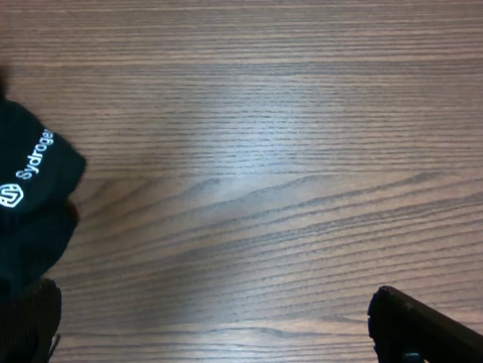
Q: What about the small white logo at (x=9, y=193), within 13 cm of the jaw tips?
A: no
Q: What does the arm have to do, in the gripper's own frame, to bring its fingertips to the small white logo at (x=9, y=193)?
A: 13.6 cm to the left; 2.9 cm down; 11.8 cm forward
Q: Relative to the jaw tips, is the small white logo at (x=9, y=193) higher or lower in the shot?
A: higher
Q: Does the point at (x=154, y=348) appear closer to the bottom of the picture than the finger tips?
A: yes
